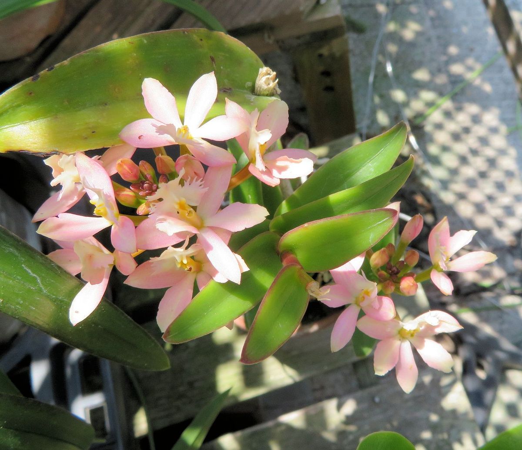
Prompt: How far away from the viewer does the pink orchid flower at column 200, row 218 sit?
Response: 22.5 centimetres

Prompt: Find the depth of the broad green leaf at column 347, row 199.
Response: 23.7 centimetres

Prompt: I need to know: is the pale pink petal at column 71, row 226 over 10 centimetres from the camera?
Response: yes

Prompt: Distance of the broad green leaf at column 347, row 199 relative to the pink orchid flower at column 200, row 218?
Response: 6.3 centimetres

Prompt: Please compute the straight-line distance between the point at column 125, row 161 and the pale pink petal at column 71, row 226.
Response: 3.7 centimetres

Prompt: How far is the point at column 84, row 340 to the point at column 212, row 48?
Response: 14.7 centimetres

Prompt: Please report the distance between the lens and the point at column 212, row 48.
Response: 26.7 centimetres

